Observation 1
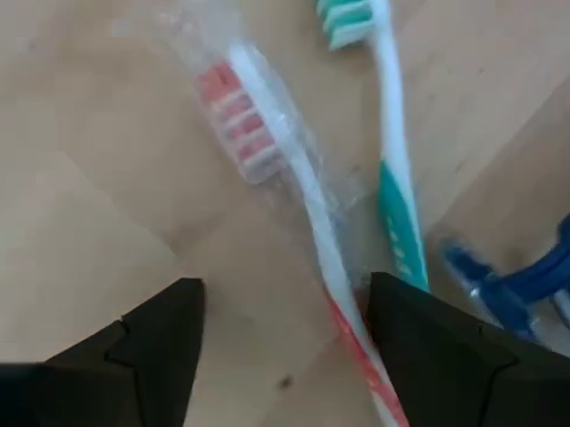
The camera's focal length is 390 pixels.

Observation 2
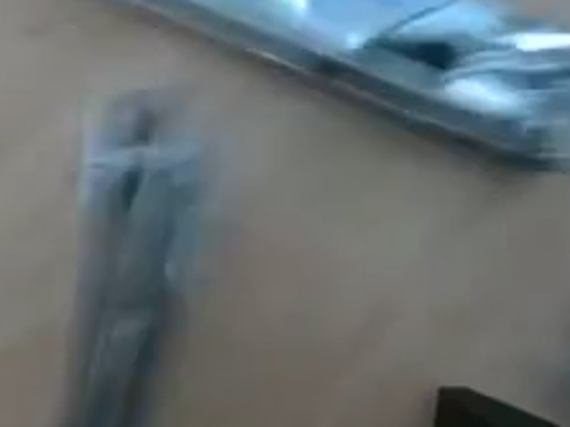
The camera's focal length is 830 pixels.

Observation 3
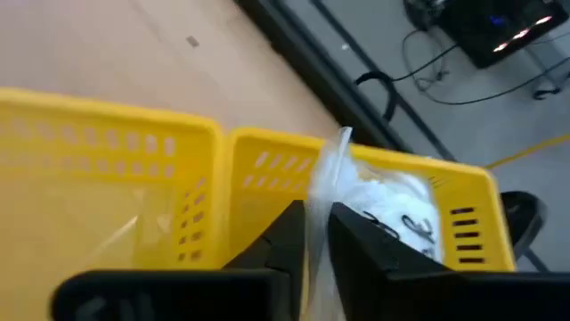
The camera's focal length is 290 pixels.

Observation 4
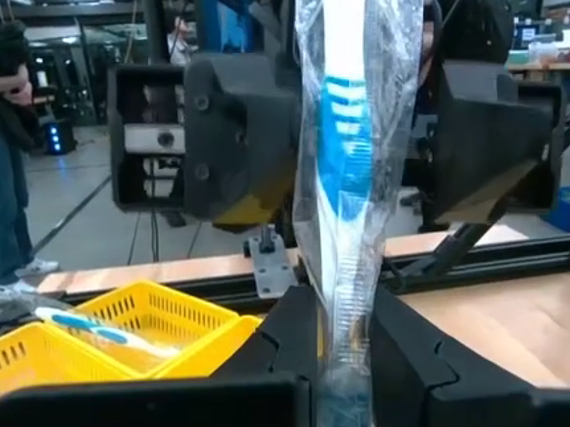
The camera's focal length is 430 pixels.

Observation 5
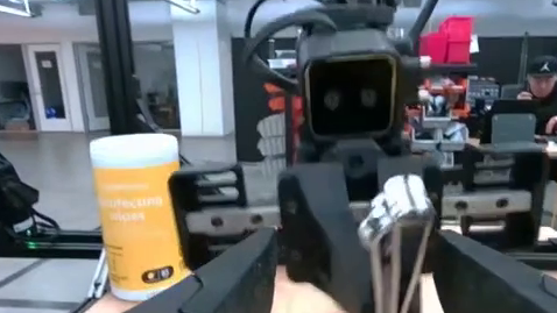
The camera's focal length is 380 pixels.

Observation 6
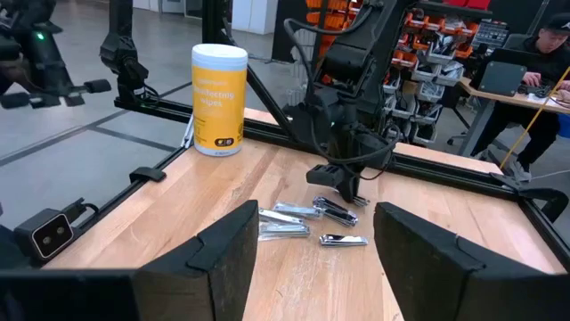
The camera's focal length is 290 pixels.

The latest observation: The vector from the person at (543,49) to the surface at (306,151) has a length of 218.6 cm.
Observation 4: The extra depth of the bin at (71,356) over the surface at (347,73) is 28.1 cm.
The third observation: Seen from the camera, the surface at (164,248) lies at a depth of 13.9 cm.
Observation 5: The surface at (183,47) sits 541.9 cm from the camera.
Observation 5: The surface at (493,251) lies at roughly 7.9 cm from the camera.
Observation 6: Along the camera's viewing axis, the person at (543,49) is 190.2 cm out.
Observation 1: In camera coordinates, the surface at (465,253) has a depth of 11.3 cm.
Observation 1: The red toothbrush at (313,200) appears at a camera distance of 10.6 cm.
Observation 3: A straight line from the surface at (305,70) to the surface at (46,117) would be 15.0 cm long.
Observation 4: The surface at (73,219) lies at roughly 340.5 cm from the camera.
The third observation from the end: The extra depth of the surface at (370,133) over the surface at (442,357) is 2.5 cm.
